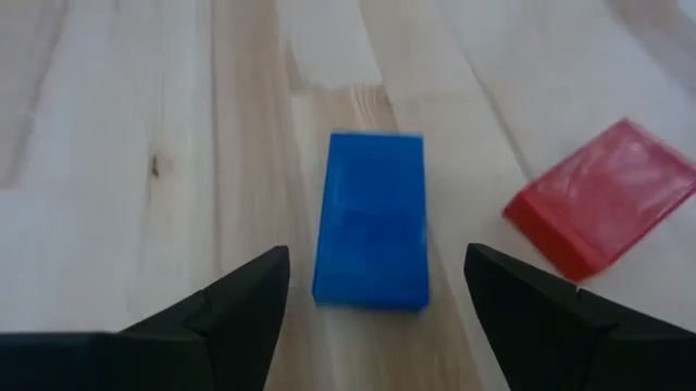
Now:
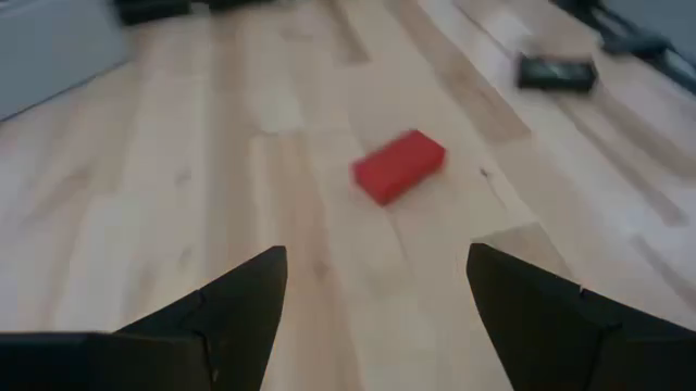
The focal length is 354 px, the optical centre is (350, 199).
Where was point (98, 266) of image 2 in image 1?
out of view
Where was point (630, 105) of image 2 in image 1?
out of view
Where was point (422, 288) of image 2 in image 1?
out of view
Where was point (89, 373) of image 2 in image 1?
on the gripper
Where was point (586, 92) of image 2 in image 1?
out of view
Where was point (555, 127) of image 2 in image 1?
out of view
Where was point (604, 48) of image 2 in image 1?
out of view
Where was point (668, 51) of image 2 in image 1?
out of view
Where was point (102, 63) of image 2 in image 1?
out of view
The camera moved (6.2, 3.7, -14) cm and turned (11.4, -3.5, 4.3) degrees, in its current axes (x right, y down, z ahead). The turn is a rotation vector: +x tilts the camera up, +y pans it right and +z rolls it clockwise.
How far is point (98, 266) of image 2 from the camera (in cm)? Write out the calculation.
Same point in image 1: out of view, so can't triangulate
Depth ~ 23.8 cm
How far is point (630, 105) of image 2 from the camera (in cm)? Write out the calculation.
Same point in image 1: out of view, so can't triangulate
Depth ~ 29.7 cm
